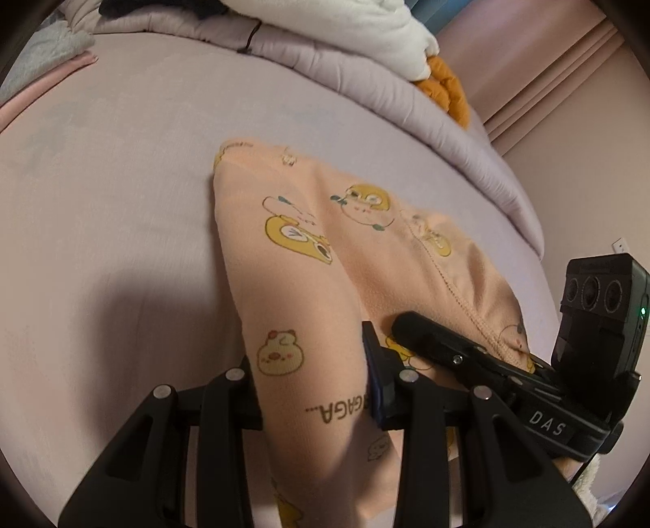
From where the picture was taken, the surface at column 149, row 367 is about 9 centimeters away.
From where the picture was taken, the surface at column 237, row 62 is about 25 centimeters away.
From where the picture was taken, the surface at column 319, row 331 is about 8 centimeters away.
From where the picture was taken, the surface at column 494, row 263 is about 35 centimeters away.
